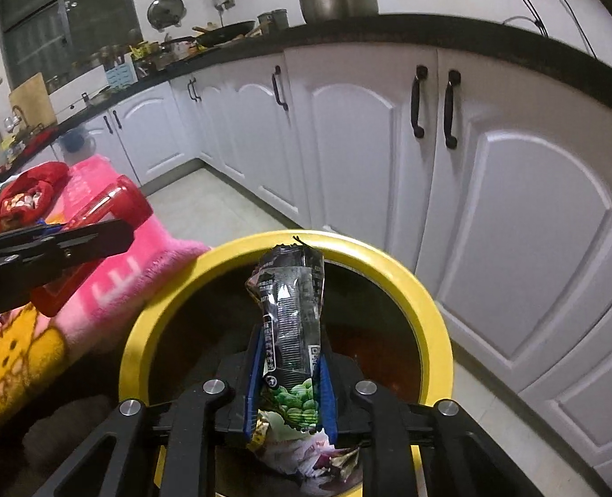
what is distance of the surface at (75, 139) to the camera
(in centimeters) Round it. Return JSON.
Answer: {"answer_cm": 106}
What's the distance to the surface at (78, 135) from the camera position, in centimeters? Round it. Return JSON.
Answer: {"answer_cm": 107}
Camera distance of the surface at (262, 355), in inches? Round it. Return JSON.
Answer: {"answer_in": 4}
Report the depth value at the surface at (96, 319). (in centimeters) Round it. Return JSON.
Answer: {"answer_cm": 19}
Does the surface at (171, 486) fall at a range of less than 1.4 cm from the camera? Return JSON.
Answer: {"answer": false}
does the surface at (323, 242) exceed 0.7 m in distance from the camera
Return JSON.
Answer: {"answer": false}
